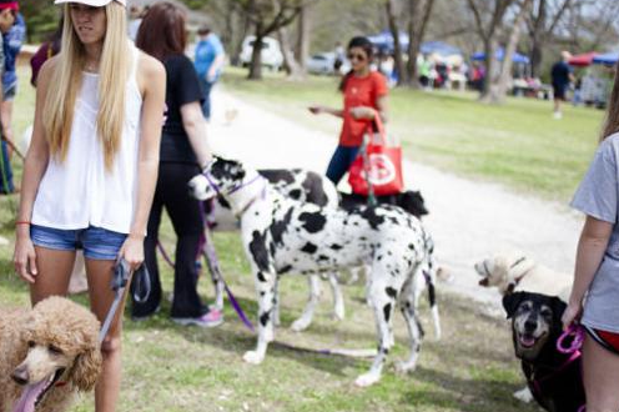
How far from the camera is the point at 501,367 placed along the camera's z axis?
5.66 m

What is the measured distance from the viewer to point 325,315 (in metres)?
6.52

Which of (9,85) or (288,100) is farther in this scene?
(288,100)

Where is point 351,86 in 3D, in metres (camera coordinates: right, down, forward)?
(0.40, -1.14, 7.26)

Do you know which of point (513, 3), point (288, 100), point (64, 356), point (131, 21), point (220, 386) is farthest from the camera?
point (513, 3)

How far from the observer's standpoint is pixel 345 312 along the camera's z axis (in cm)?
661

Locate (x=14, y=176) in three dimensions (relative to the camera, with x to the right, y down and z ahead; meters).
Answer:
(-3.95, -0.39, 9.82)

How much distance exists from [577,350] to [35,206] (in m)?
2.75

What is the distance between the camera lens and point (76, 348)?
2.65 m

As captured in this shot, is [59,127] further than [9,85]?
No

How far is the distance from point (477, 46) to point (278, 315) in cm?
6433

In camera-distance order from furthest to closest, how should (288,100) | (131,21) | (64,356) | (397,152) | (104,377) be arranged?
(288,100) > (131,21) > (397,152) > (104,377) > (64,356)

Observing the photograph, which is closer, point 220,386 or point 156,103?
point 156,103

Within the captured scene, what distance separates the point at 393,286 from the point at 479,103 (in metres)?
30.7

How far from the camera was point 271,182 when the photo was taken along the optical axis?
6.80 meters

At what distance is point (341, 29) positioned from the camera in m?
69.4

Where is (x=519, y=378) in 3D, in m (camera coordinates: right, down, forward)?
(1.52, 1.25, 5.47)

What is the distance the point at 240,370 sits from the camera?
508 cm

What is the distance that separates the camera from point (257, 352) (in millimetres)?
5288

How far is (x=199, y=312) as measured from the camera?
586 cm

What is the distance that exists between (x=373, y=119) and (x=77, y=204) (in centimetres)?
437

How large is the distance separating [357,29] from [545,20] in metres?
25.5

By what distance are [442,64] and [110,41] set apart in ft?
165
